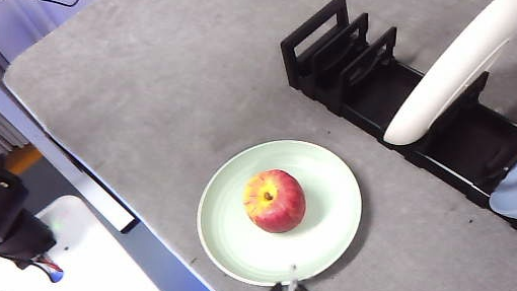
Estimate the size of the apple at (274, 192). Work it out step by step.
True size ≈ 7.1 cm
Edge pixels: (274, 169), (274, 232)
Size in the image = 232 - 169 = 63 px
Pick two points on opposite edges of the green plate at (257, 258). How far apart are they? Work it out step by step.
True size ≈ 19.9 cm
Edge pixels: (197, 228), (360, 196)
Size in the image = √((360 - 197)² + (228 - 196)²) = 166 px
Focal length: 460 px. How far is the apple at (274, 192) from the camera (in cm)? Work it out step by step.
Depth = focal length × true size / size in the image = 460 × 7.1 / 63 = 51.8 cm
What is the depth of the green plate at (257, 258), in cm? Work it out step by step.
Depth = focal length × true size / size in the image = 460 × 19.9 / 166 = 55.1 cm
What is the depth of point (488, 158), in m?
0.55
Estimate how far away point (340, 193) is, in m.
0.56
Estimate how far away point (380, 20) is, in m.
0.70
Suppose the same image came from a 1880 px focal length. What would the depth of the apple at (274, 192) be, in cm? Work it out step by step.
Depth = focal length × true size / size in the image = 1880 × 7.1 / 63 = 211.9 cm
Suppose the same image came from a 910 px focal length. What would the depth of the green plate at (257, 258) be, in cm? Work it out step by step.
Depth = focal length × true size / size in the image = 910 × 19.9 / 166 = 109.1 cm
